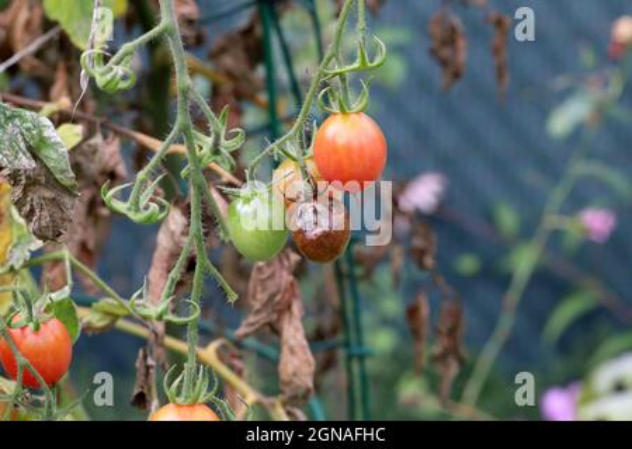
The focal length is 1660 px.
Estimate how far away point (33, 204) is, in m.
0.725
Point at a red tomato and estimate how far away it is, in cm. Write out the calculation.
Location: (350, 149)
Edges: (330, 115), (370, 181)
Span in pixels = sqrt((370 - 330)^2 + (181 - 115)^2) = 77 px
Actual span ≈ 3.2 cm
Distance from the camera = focal length * actual span / span in pixels = 1660 * 3.2 / 77 = 69.0 cm
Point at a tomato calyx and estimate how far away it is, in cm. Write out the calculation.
Location: (195, 390)
Edges: (165, 378), (233, 414)
Span in pixels = sqrt((233 - 165)^2 + (414 - 378)^2) = 77 px
Actual span ≈ 3.2 cm
Distance from the camera = focal length * actual span / span in pixels = 1660 * 3.2 / 77 = 69.0 cm
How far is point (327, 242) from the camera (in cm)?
71.9
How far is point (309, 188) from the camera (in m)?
0.713
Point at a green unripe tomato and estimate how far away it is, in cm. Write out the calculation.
Location: (257, 223)
Edges: (252, 184), (263, 260)
Span in pixels = sqrt((263 - 252)^2 + (260 - 184)^2) = 77 px
Actual span ≈ 3.2 cm
Distance from the camera = focal length * actual span / span in pixels = 1660 * 3.2 / 77 = 69.0 cm
